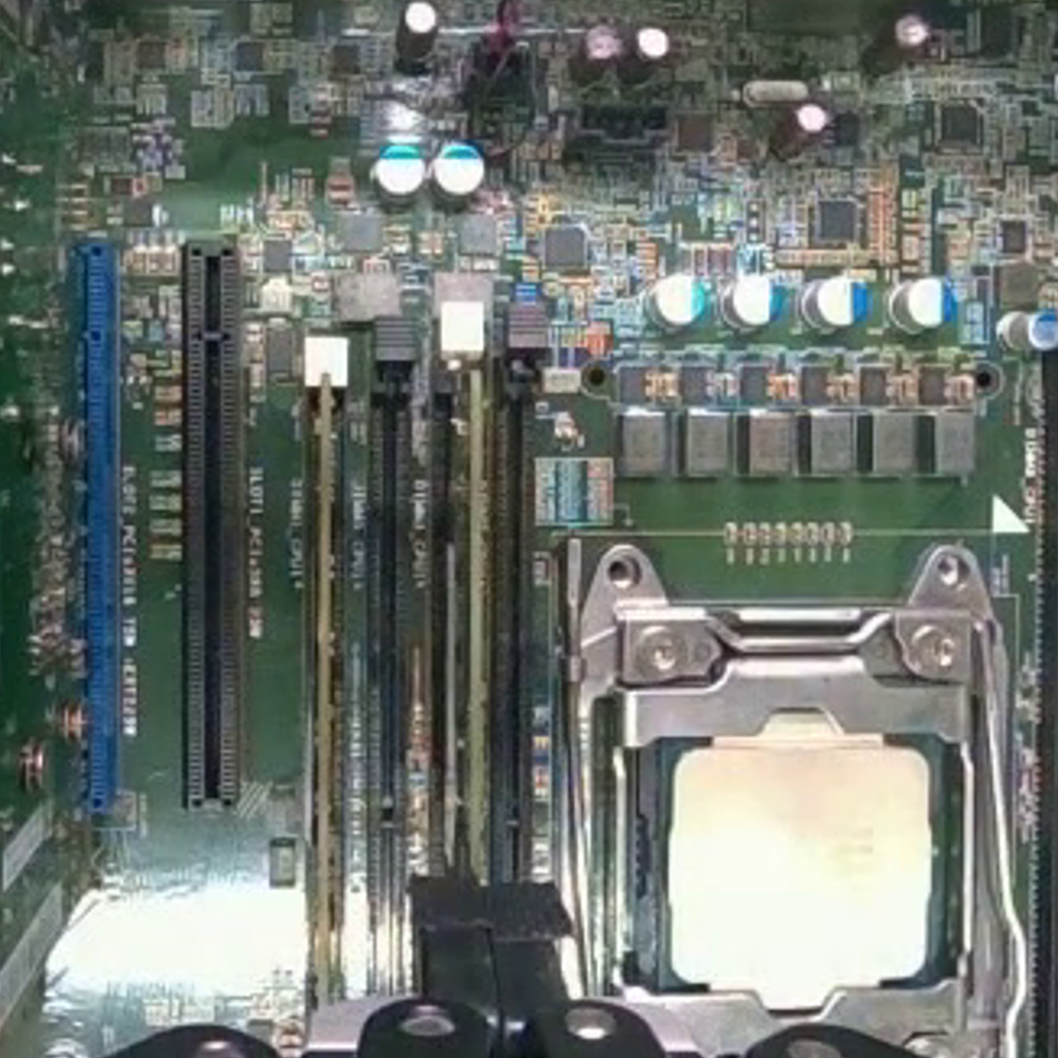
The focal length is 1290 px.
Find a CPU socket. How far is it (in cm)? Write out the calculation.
Location: (799, 764)
Endpoints: (582, 809), (1010, 809)
Apparent size = 1010 - 582 = 428 px
Physical size ≈ 7.2 cm
Depth = focal length × physical size / apparent size = 1290 × 7.2 / 428 = 21.7 cm
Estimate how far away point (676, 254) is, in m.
0.21
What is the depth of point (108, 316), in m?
0.21
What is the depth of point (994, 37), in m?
0.22
